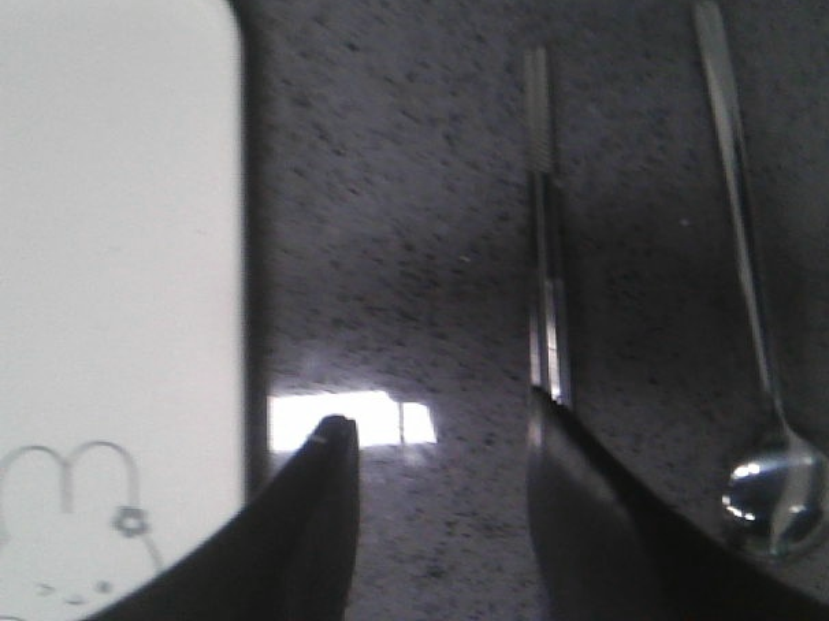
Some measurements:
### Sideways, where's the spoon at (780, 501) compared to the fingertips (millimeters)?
Roughly 106 millimeters right for the spoon at (780, 501).

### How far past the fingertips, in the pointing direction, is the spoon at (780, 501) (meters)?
About 0.079 meters.

